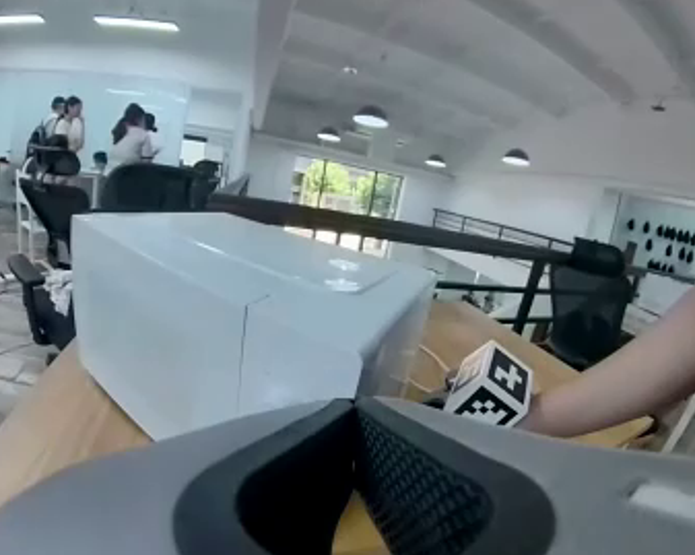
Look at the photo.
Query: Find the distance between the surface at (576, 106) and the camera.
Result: ~438.0 centimeters
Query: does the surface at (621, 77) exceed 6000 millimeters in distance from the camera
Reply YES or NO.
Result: NO
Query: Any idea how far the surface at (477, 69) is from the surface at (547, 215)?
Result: ~295.3 centimeters
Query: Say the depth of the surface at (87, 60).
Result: ~321.2 centimeters
